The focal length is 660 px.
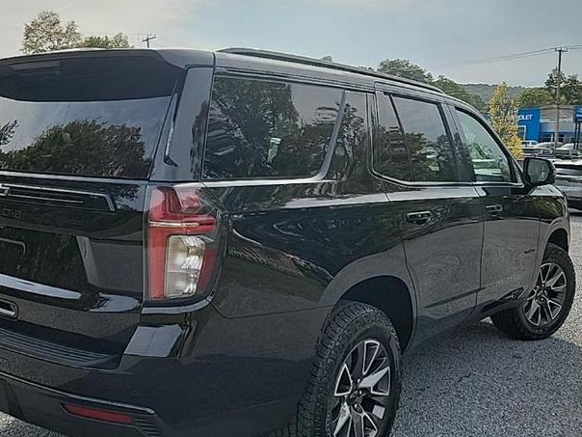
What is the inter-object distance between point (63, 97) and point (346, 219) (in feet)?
4.29

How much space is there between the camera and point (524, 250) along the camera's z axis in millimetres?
4708

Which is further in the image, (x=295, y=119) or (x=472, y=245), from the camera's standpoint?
(x=472, y=245)

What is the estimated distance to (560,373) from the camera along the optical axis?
180 inches

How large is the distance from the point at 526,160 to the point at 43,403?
378 centimetres

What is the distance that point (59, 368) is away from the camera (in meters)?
2.31

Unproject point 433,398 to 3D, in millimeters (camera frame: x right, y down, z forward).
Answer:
(871, 1107, 4046)

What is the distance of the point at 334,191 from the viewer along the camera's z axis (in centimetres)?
292

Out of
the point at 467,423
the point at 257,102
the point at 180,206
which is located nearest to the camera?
the point at 180,206

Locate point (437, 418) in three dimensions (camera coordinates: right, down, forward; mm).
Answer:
(838, 1139, 3760)

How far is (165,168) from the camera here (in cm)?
230

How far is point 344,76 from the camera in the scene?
3225 millimetres

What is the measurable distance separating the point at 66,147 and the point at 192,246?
727 millimetres

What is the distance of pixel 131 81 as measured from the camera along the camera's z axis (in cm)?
254

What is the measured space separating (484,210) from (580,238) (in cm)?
906

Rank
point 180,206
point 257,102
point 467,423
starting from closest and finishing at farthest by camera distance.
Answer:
point 180,206, point 257,102, point 467,423

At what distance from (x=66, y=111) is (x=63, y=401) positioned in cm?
115

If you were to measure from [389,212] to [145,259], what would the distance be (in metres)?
1.39

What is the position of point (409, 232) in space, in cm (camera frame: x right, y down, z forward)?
(60, 7, 335)

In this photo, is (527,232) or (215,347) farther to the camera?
(527,232)

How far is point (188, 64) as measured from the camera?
97.3 inches

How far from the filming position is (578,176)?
1742 centimetres

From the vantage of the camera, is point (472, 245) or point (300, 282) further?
point (472, 245)
